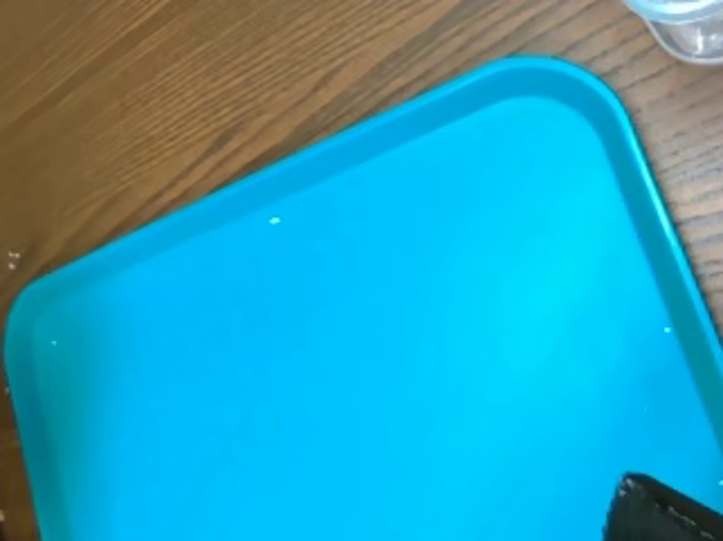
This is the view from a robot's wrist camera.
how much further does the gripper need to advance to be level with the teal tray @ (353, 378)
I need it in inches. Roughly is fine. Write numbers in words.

nine inches

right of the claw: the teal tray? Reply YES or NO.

YES

